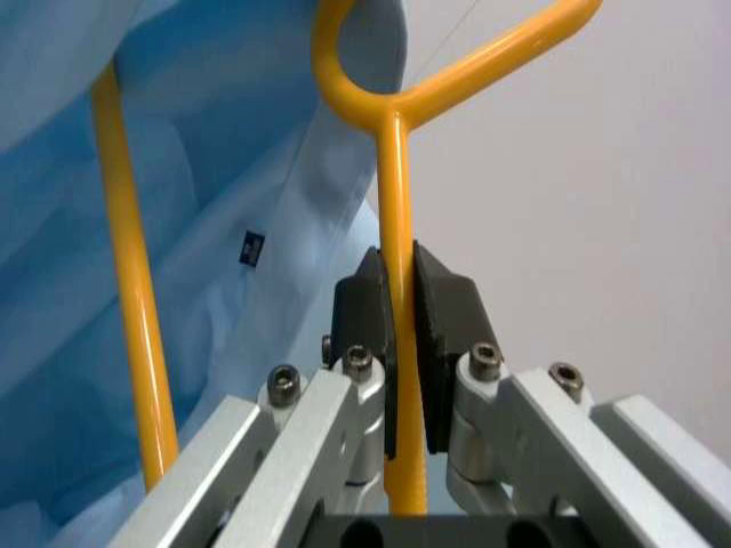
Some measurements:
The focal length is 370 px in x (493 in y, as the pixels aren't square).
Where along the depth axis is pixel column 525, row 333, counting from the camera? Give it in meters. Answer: 0.564 meters
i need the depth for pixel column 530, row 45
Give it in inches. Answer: 5.4 inches
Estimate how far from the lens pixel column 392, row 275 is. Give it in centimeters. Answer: 12.5 centimeters
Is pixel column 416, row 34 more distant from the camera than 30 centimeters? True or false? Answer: true
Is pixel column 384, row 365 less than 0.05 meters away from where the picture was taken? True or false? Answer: false
